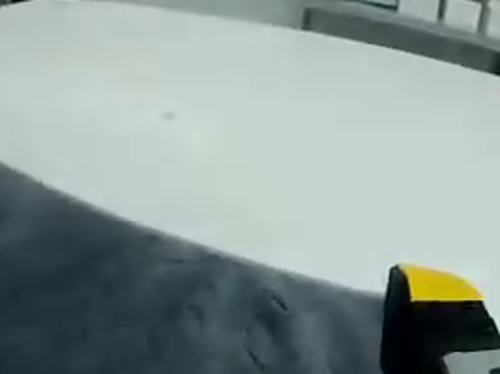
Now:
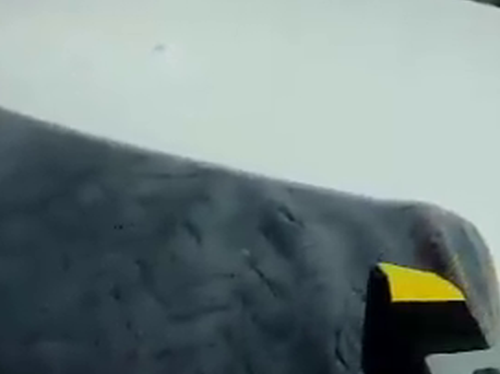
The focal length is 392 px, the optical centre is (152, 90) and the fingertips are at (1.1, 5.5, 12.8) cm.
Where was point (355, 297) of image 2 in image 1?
out of view
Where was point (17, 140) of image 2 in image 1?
[33, 207]
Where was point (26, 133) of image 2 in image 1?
[43, 200]
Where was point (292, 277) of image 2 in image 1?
[280, 360]
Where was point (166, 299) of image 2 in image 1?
out of view
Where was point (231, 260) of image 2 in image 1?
[229, 342]
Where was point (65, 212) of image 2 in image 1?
[83, 286]
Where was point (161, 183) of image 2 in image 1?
[173, 267]
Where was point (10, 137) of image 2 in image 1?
[26, 202]
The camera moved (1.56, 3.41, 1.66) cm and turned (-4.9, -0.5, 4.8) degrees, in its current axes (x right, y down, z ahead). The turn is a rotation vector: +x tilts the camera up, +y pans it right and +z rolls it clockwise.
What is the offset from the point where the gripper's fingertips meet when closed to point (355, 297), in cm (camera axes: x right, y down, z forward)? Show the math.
Match in image 1: out of view, so can't triangulate
Depth ~ 13.4 cm
Right of the camera ~ 8.7 cm
Down from the camera ~ 8.9 cm
Offset = (right, down, depth) - fingertips = (8.7, 8.9, 13.4) - (1.1, 5.5, 12.8) = (7.6, 3.4, 0.6) cm
If I closed now, would that point be between the fingertips? no
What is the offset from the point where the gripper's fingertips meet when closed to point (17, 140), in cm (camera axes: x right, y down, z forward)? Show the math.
Match in image 1: (33, 207)
Lens distortion: too large to triangulate
Depth ~ 25.5 cm
Right of the camera ~ -9.2 cm
Down from the camera ~ 3.4 cm
Offset = (right, down, depth) - fingertips = (-9.2, 3.4, 25.5) - (1.1, 5.5, 12.8) = (-10.3, -2.1, 12.7) cm
If I closed now, would that point be between the fingertips? no
